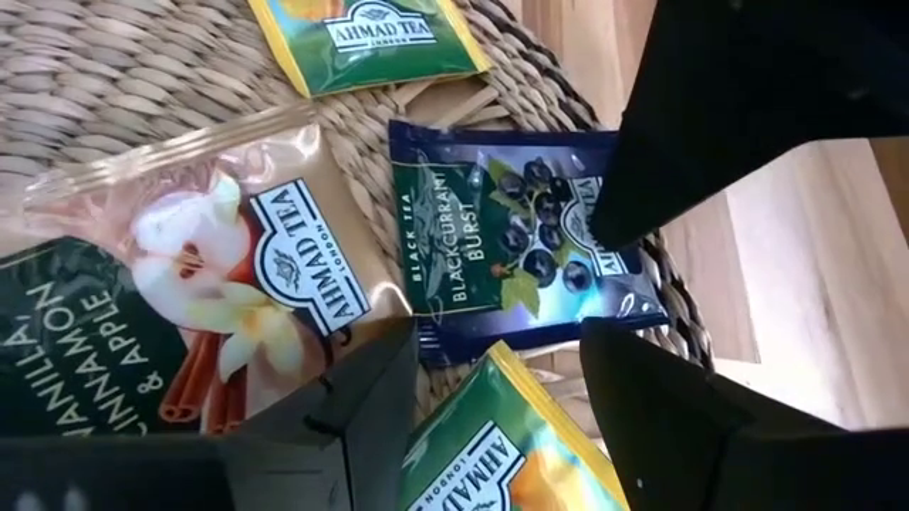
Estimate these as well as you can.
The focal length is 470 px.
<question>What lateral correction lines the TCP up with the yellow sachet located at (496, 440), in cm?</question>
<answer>The left-right offset of the yellow sachet located at (496, 440) with respect to the end effector is 0.3 cm to the left.</answer>
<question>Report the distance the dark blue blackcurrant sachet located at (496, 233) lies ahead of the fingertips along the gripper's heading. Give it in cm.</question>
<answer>Measured along the approach axis, the fingertips are short of the dark blue blackcurrant sachet located at (496, 233) by 1.9 cm.</answer>
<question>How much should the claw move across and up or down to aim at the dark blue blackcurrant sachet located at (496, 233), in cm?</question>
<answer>To aim the arm at the dark blue blackcurrant sachet located at (496, 233), jog it 0.1 cm to the left and 1.9 cm up.</answer>
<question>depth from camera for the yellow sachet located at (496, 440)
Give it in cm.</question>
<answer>The distance between the camera and the yellow sachet located at (496, 440) comes out to 9.8 cm.</answer>
